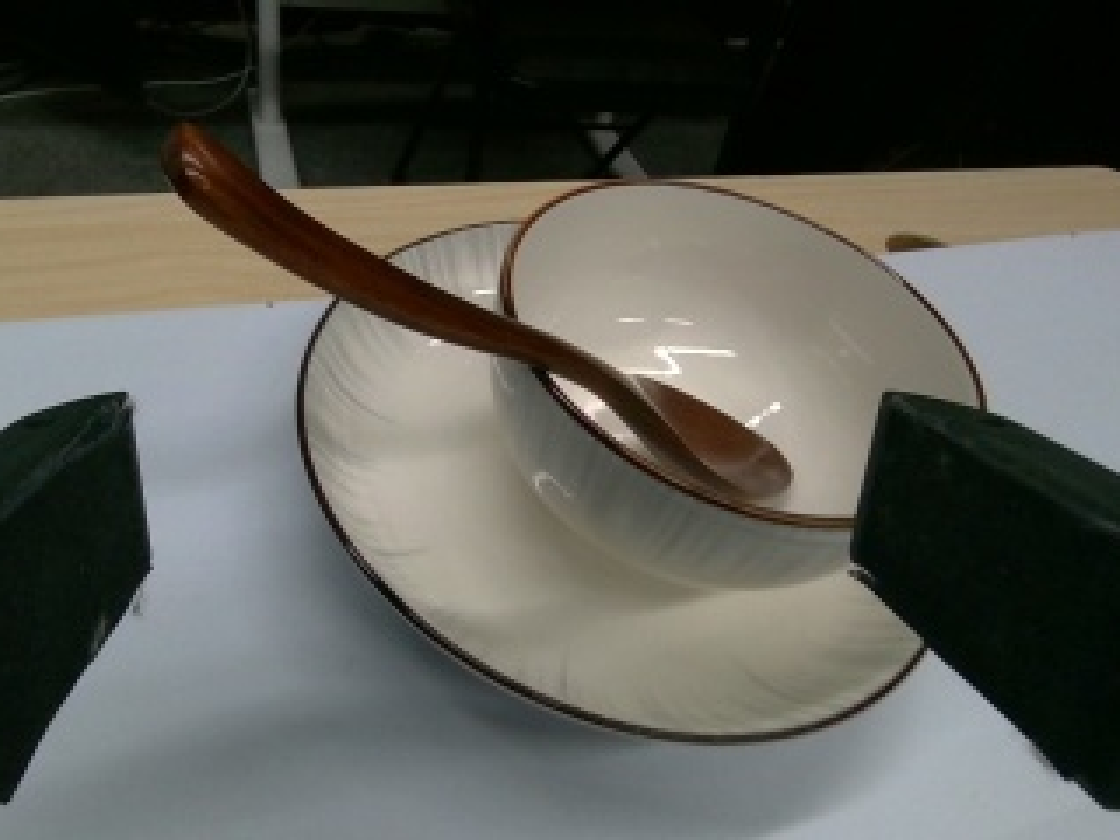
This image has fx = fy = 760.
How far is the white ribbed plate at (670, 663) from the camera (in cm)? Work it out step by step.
Physical size: about 14.1 cm
Opposite edges: (300, 403), (827, 723)
Size in the image = sqrt((827 - 300)^2 + (723 - 403)^2) = 617 px
Distance from the camera = focal length * physical size / size in the image = 760 * 14.1 / 617 = 17.4 cm
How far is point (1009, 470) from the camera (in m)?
0.075
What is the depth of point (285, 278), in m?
0.308
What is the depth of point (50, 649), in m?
0.075
